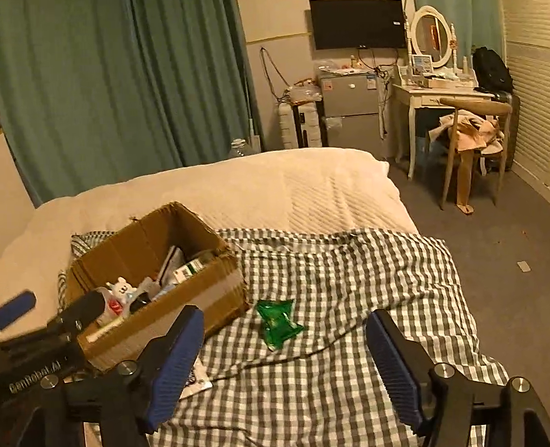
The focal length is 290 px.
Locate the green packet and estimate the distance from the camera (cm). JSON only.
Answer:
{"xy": [277, 322], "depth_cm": 44.3}

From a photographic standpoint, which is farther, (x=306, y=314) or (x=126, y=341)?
(x=306, y=314)

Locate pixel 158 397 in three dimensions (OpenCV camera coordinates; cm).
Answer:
(-3.6, 5.2, 7.0)

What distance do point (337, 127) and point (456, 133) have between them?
33.85 inches

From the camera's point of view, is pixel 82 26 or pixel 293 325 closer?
pixel 293 325

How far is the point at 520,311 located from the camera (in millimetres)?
938

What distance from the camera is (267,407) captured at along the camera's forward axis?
348 millimetres

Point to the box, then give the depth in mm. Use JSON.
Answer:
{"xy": [146, 325], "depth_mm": 349}

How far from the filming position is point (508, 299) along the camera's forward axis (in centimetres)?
101.5

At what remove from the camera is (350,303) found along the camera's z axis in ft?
1.50

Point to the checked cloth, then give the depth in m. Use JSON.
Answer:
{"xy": [333, 390], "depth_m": 0.343}

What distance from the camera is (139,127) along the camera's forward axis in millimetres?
2153

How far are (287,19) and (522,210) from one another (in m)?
2.28

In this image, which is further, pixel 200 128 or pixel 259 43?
pixel 200 128

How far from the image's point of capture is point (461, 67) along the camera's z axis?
1.79 m

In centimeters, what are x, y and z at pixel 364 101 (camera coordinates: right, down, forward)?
(63.7, -88.4, 188.0)

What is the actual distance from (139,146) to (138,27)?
114.2 centimetres

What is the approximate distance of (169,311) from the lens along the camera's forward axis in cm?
36.9

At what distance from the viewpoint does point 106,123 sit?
66.93 inches

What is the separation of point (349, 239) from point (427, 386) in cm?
50.6
